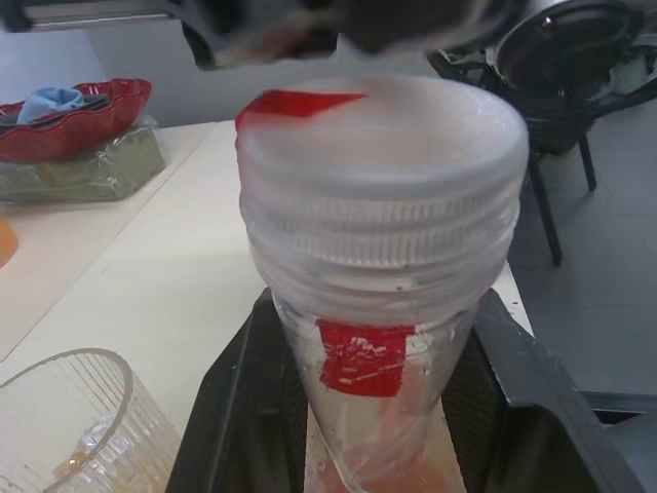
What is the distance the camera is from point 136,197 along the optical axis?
51.2cm

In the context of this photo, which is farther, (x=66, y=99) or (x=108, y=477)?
(x=66, y=99)

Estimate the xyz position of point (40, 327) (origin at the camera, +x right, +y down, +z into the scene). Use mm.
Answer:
(-243, 71, 336)

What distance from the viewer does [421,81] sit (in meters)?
0.065

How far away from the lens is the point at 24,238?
0.467m

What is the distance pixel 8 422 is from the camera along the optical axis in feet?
0.531

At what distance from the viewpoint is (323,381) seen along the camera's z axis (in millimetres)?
61

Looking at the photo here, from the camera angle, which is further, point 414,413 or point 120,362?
point 120,362

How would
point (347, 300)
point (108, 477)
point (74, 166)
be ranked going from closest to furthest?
point (347, 300), point (108, 477), point (74, 166)

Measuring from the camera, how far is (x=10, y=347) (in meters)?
0.321

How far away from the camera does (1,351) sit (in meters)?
0.318

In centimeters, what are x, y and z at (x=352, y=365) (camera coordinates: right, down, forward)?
(0.3, 1.7, 5.7)

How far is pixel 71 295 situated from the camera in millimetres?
366

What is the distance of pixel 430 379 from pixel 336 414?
16 millimetres

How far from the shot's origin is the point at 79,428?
18.4cm

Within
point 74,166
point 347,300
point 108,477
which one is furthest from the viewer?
point 74,166

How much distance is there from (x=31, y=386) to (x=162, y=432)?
0.191 ft

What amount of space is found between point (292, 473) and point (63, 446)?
172 millimetres

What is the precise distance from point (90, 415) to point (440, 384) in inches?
7.35

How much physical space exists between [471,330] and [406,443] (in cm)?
2.7

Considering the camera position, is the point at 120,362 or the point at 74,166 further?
the point at 74,166

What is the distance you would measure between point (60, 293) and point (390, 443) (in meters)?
0.399

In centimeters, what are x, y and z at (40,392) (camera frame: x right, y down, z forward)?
(-12.4, 6.4, 17.1)
